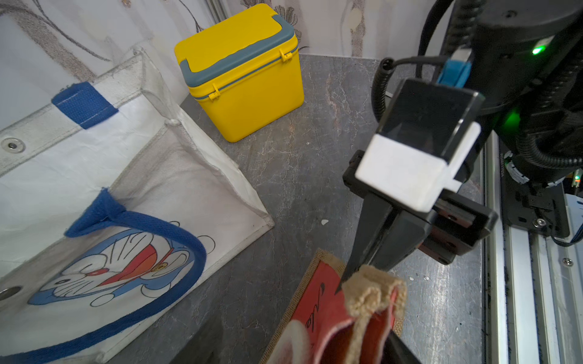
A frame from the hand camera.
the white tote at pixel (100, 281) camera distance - 22.0 cm
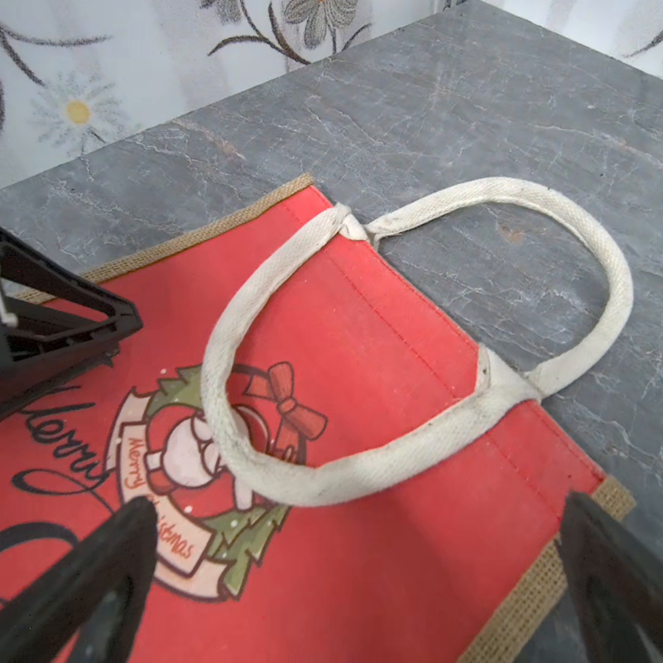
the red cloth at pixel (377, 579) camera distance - 17.3 cm
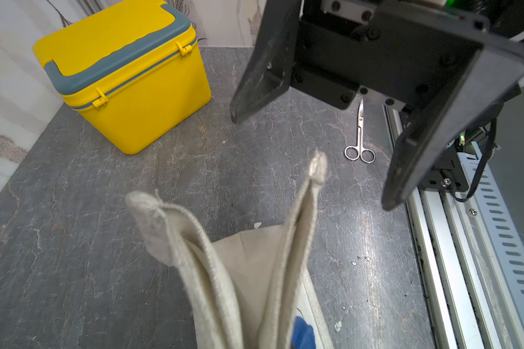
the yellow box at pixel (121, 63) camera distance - 27.4 cm
